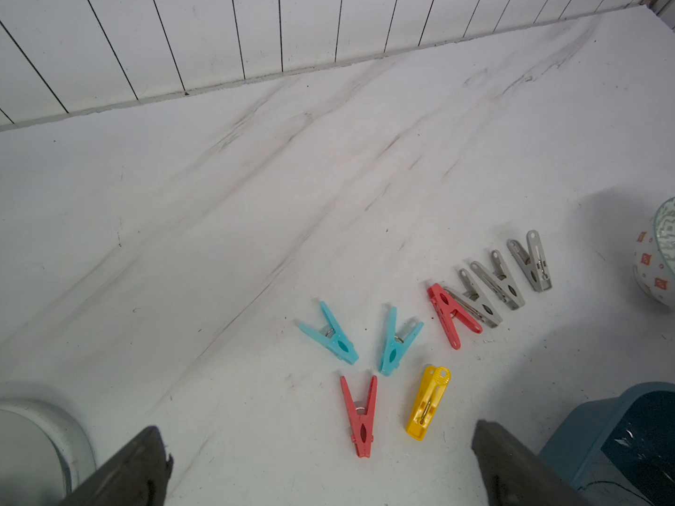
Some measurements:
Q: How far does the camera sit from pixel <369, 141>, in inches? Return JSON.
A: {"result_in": 14.6}
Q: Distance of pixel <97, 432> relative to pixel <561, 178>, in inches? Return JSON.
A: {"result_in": 19.9}
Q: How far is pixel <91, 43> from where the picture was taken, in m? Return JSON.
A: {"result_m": 0.304}
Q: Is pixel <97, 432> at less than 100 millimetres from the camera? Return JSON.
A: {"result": false}
